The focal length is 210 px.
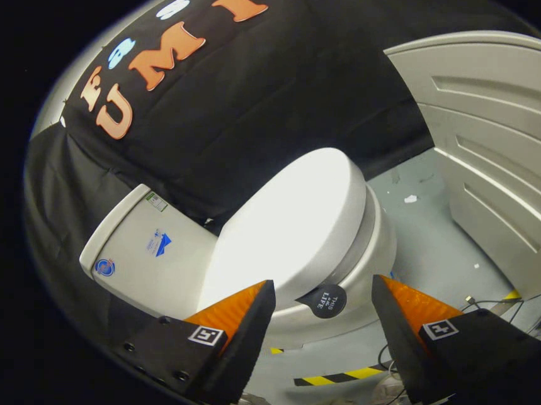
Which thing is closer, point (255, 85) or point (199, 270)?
point (199, 270)

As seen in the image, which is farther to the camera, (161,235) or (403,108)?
(403,108)

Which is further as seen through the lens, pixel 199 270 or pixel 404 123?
pixel 404 123

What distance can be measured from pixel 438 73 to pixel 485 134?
4.83 inches

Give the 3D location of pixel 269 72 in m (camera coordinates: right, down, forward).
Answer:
(-0.046, -0.636, 0.720)

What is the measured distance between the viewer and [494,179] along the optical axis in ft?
0.575

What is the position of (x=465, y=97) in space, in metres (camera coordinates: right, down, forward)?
(0.242, -0.167, 0.142)

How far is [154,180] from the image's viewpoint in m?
1.249

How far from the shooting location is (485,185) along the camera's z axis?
20.2 centimetres

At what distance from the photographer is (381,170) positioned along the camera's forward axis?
0.969 metres

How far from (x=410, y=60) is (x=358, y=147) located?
77.6 cm

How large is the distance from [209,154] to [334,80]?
2.423ft

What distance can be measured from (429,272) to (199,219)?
1416 millimetres

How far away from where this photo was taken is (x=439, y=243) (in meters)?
0.490

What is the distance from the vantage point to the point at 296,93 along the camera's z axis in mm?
779

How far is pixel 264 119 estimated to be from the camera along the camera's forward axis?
88.6cm

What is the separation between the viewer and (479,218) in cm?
27.1

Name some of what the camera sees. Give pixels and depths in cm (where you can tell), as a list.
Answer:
- bowl [376, 246]
- ribbed pale panel [511, 149]
- white cistern [149, 253]: 47.9 cm
- toilet lid [290, 218]
